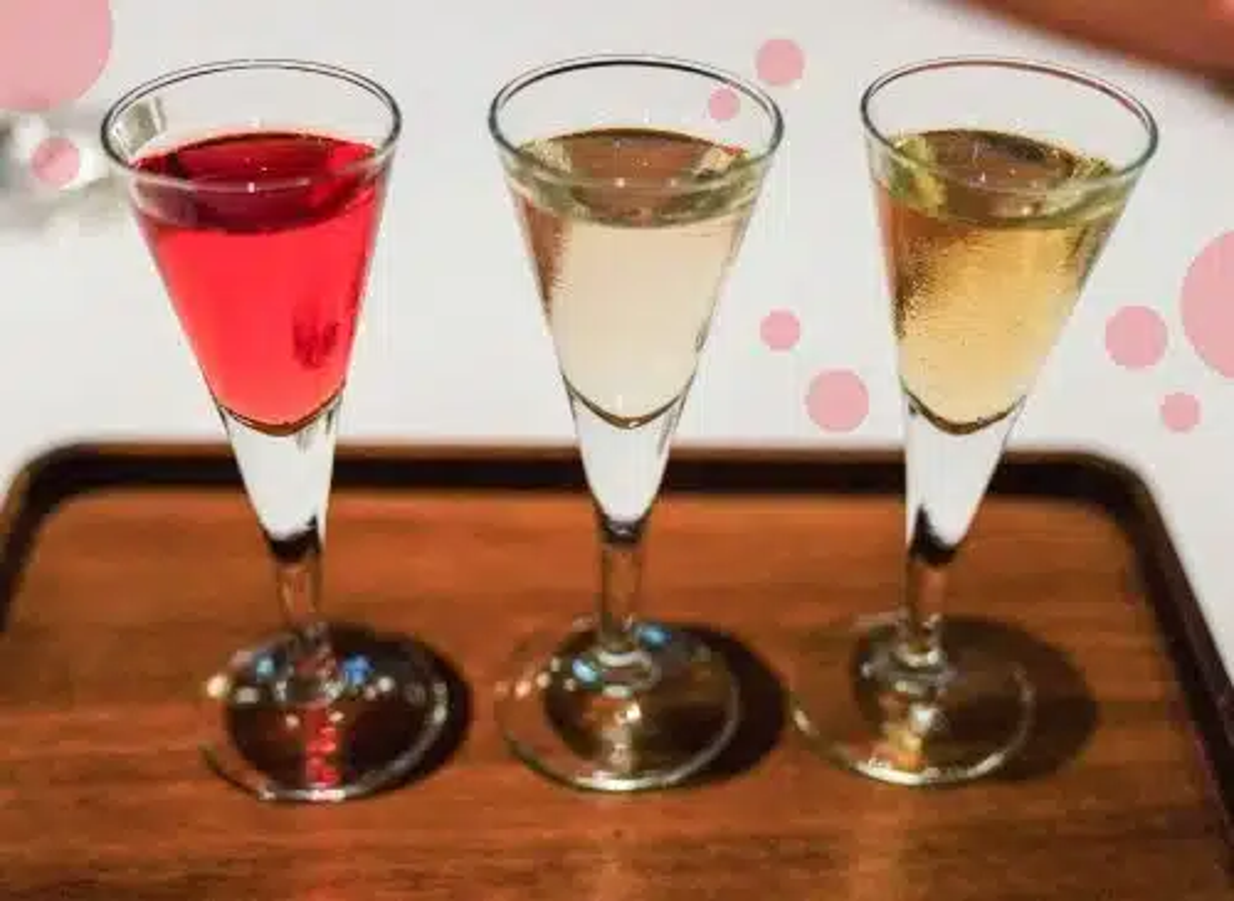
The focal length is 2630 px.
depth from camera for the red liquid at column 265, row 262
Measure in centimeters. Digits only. 48.4
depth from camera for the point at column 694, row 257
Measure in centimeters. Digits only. 49.2
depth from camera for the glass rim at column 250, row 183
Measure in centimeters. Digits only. 47.7
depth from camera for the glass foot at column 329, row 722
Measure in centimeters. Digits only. 56.1
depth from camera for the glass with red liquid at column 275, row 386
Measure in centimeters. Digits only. 51.3
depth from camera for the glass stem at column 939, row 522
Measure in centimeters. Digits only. 55.6
